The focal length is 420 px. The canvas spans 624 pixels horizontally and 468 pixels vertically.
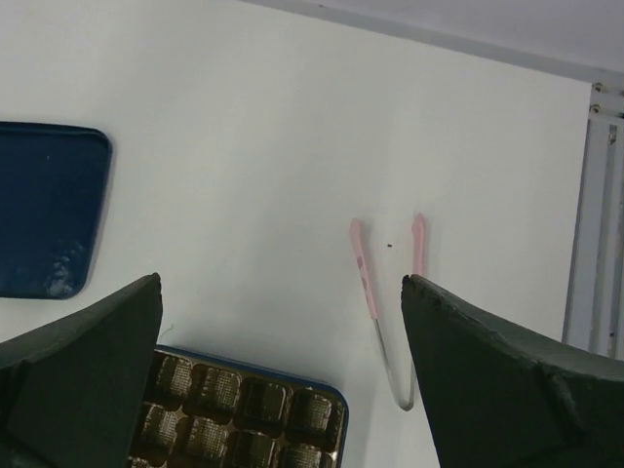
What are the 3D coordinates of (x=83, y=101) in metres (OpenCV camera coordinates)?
(-0.258, -0.149, 0.457)

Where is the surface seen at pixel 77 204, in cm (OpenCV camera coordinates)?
(-24.4, -3.1, 42.2)

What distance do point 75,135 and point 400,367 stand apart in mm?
415

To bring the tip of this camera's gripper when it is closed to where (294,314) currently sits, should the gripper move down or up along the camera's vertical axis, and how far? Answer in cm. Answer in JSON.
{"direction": "down", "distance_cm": 6.0}

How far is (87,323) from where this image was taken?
0.094 metres

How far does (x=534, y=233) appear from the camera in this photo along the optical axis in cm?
44.2

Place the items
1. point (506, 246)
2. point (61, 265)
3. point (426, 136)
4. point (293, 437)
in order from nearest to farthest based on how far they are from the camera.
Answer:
point (293, 437), point (61, 265), point (506, 246), point (426, 136)

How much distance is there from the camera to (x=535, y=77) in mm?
493

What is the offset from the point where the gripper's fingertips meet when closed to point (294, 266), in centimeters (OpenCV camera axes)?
(-0.6, 1.5, 27.0)

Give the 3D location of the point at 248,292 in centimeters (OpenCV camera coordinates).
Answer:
(-6.3, 5.7, 41.0)

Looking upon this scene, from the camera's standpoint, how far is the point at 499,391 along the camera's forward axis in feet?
0.276

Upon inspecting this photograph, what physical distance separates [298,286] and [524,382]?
34.3cm

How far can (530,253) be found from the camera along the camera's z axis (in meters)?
0.436

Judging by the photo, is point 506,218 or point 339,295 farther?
point 506,218

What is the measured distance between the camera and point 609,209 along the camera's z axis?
0.472 meters

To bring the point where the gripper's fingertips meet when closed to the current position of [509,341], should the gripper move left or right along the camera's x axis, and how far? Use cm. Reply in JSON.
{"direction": "right", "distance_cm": 5.2}

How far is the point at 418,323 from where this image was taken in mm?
131

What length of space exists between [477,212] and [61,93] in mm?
474

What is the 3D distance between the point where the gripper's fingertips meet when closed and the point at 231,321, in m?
0.269

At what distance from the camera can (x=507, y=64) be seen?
0.497m

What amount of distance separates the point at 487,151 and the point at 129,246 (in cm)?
39.0

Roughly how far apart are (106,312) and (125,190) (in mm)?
366

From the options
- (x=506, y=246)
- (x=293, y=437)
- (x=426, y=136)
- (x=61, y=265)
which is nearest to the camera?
(x=293, y=437)

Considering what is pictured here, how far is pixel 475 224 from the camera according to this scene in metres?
0.441

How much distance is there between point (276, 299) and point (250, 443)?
0.130m

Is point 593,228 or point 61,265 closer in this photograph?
point 61,265

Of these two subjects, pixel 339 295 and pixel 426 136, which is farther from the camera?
pixel 426 136
